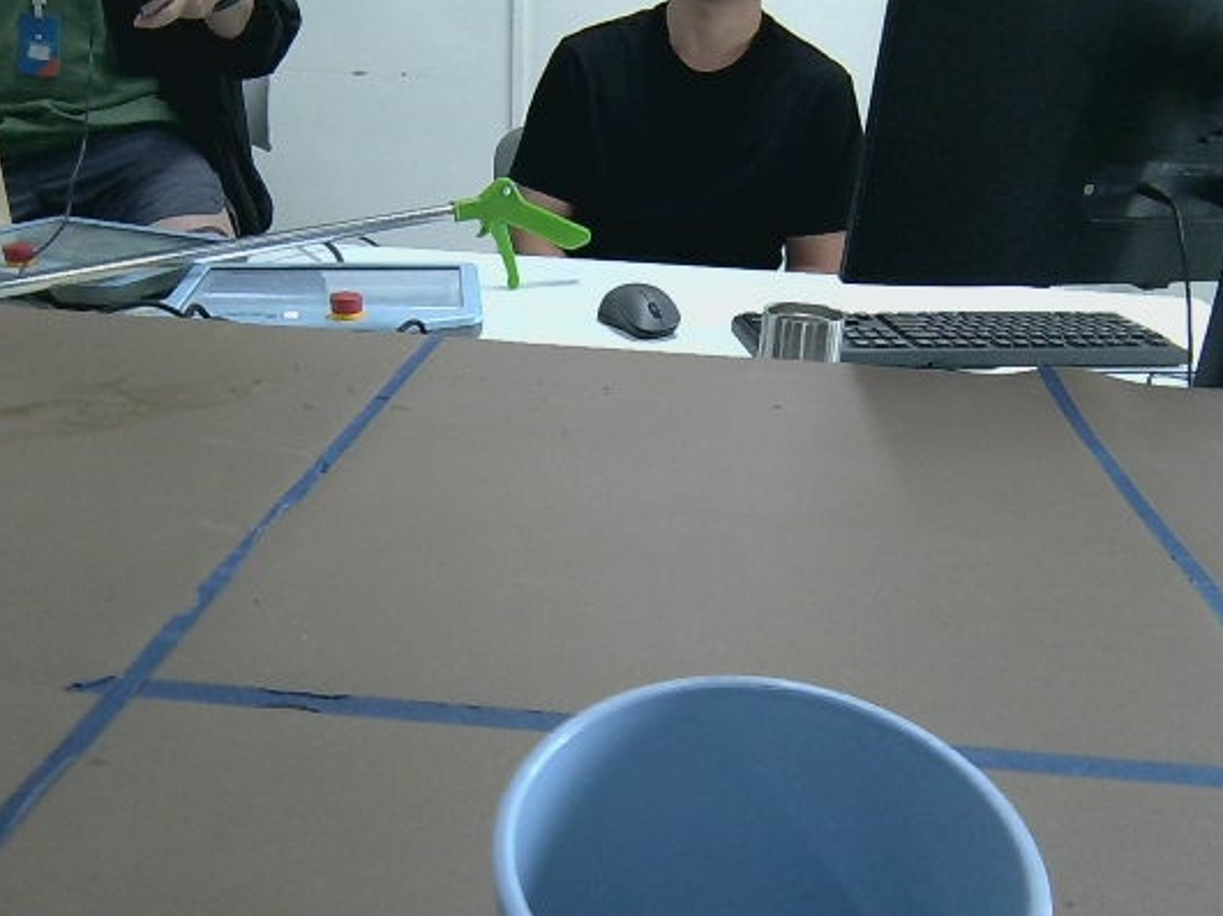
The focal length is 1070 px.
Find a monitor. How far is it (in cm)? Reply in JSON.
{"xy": [1062, 95], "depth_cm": 71.4}
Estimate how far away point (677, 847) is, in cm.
19.4
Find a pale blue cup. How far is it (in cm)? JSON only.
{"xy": [755, 868], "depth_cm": 19.7}
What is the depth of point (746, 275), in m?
1.343
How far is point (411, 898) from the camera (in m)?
0.274
